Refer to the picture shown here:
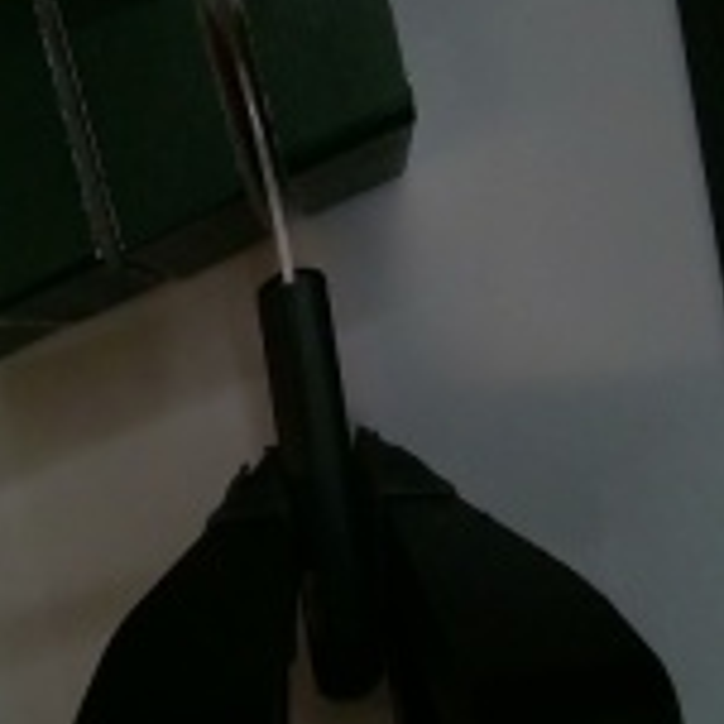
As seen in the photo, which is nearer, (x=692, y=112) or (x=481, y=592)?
(x=481, y=592)

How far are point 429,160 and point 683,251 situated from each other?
0.05 meters

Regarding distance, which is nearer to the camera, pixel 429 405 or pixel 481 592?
pixel 481 592

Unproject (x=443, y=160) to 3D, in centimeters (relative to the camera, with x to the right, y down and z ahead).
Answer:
(1.5, -2.9, 14.7)

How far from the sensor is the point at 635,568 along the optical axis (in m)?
0.15

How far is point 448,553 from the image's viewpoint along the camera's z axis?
0.326 feet

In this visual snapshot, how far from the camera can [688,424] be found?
14.7 centimetres

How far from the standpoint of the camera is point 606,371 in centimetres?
14.7

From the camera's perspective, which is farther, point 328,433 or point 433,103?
point 433,103

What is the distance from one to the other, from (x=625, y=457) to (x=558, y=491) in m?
0.01

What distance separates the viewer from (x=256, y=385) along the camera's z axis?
0.15m

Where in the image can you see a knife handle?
(299, 405)

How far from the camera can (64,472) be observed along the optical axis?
14.6 centimetres

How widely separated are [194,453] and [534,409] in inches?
2.60

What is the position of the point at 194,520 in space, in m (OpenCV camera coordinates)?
(-0.033, 0.023, 0.146)

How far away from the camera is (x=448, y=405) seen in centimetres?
14.6

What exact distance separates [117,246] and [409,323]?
58mm

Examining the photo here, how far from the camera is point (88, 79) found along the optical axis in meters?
0.11
